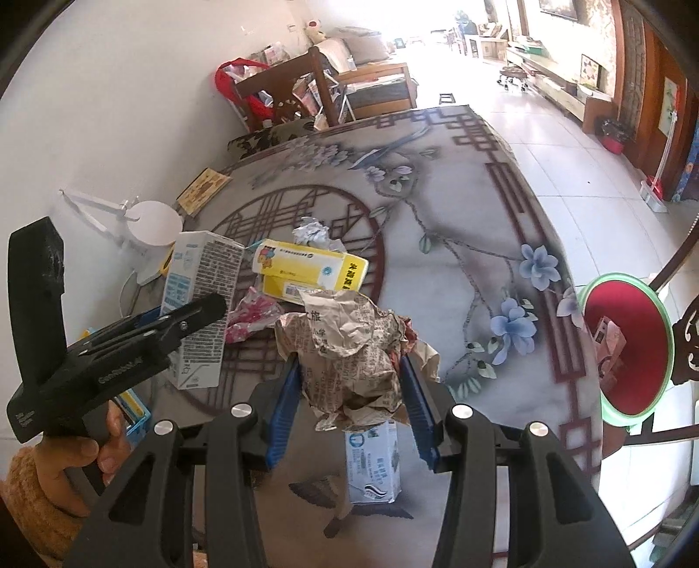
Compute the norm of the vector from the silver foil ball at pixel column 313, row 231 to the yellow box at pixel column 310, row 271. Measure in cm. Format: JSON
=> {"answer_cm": 6.1}
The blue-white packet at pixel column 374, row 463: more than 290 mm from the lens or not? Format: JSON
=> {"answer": false}
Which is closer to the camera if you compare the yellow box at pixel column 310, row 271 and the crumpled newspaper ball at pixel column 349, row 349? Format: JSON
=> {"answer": "crumpled newspaper ball"}
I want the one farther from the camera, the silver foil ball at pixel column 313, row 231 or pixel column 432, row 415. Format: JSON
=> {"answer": "silver foil ball at pixel column 313, row 231"}
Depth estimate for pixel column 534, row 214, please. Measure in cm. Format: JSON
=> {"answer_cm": 30.4}
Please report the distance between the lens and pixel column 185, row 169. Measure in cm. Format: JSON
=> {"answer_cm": 75.5}
